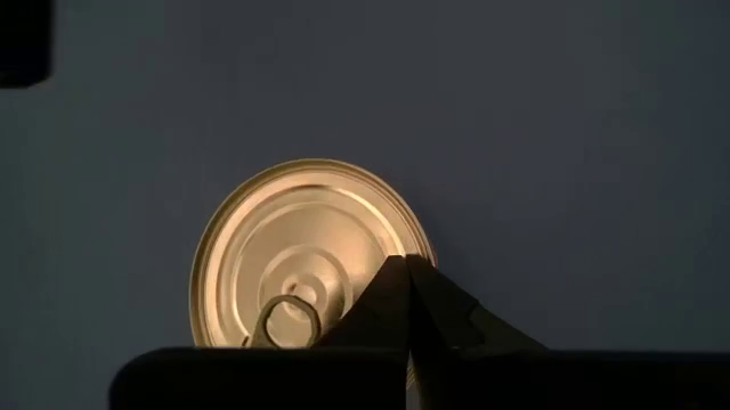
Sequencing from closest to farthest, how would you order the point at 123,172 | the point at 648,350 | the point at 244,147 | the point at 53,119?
the point at 648,350, the point at 244,147, the point at 123,172, the point at 53,119

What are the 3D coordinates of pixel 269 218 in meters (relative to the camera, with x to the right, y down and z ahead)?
(-0.033, 0.004, 0.127)

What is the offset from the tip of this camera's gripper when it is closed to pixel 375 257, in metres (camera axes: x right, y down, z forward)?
(-0.008, -0.002, 0.012)

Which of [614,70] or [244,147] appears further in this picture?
[244,147]

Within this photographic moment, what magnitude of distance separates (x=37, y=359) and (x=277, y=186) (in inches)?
7.32

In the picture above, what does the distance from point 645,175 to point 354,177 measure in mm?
101

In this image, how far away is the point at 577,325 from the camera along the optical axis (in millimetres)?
126

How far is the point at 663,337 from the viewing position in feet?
0.39

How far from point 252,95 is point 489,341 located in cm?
16.5

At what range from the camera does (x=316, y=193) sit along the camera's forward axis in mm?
128

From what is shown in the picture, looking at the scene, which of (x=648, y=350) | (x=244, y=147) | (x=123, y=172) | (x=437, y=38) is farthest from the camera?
(x=123, y=172)

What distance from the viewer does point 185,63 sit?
7.88 inches

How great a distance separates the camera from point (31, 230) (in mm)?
215

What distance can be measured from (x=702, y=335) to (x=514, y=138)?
0.09 meters

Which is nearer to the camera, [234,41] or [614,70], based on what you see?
[614,70]

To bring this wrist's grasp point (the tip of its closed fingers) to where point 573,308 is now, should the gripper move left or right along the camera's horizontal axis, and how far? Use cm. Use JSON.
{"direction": "right", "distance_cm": 6.1}

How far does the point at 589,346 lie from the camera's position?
0.12m

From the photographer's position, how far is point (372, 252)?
12.2 cm

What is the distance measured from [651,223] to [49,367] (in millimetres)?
285

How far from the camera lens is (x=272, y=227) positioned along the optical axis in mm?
126

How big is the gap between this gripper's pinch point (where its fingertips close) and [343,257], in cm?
2.3

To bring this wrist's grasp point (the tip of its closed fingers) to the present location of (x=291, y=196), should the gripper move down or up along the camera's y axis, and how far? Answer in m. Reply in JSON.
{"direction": "up", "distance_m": 0.022}

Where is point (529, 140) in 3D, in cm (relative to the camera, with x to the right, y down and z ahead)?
(6.2, -2.6, 14.1)

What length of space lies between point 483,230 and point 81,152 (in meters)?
0.23

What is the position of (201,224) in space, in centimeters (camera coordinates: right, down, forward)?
(-8.1, 0.8, 18.0)

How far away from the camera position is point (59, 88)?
228mm

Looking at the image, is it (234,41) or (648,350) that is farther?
(234,41)
